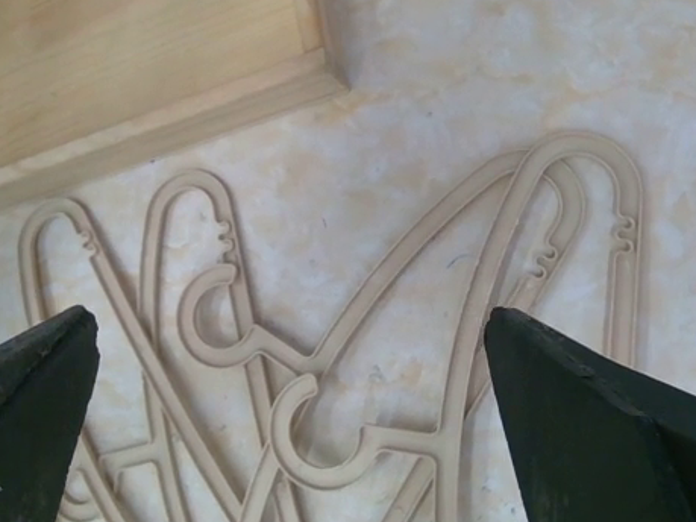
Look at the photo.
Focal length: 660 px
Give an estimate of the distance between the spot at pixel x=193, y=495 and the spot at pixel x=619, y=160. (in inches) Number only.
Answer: 15.4
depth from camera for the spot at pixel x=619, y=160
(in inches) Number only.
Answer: 17.0
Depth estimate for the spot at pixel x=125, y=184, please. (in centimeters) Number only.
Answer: 55.5
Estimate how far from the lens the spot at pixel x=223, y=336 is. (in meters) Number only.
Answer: 0.511
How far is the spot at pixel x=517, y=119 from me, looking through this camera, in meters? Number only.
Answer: 0.456
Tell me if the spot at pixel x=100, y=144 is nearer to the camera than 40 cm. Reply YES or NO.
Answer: NO
